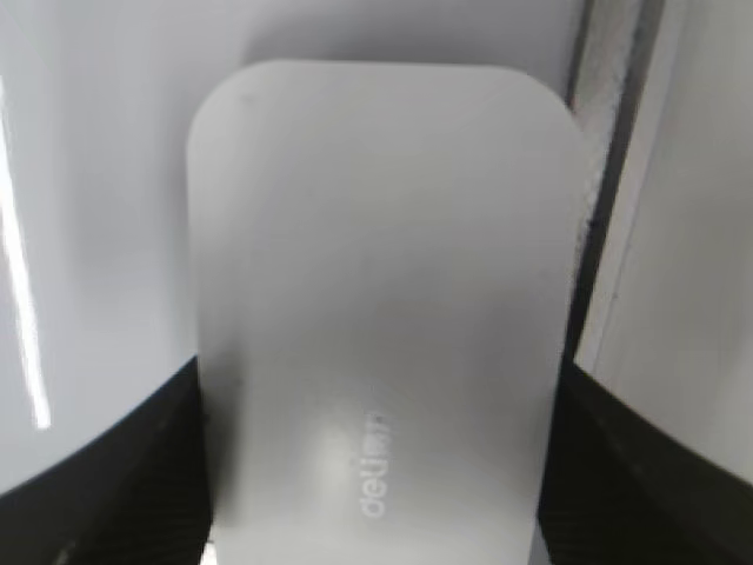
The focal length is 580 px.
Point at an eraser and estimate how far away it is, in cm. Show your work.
Location: (377, 306)
Opposite edges: (198, 313), (566, 313)
Apparent span = 566 - 198 = 368 px
Actual span ≈ 5.8 cm
Distance from the camera = focal length × actual span / apparent span = 580 × 5.8 / 368 = 9.1 cm
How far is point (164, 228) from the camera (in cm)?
13.2
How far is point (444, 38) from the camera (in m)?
0.106
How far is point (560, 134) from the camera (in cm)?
8.4
